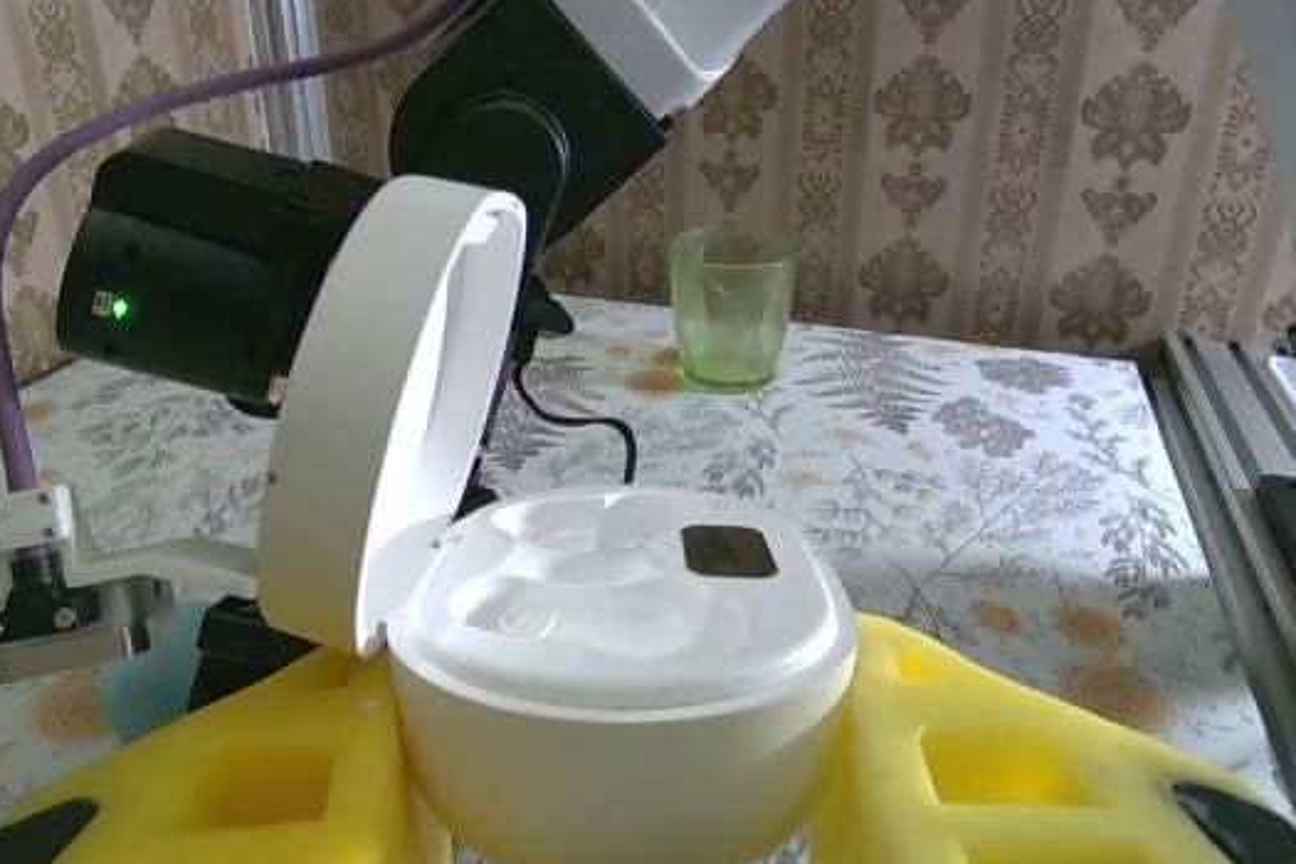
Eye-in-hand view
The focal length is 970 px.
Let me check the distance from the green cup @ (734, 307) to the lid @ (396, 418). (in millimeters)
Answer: 534 millimeters.
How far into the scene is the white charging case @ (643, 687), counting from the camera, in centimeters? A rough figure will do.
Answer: 7 centimeters.
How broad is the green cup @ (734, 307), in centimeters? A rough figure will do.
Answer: 7 centimeters.
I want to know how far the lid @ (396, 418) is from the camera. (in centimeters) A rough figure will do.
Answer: 7 centimeters.
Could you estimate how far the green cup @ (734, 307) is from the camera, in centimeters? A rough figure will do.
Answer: 59 centimeters.
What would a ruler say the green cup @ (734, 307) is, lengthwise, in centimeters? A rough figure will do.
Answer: 11 centimeters.
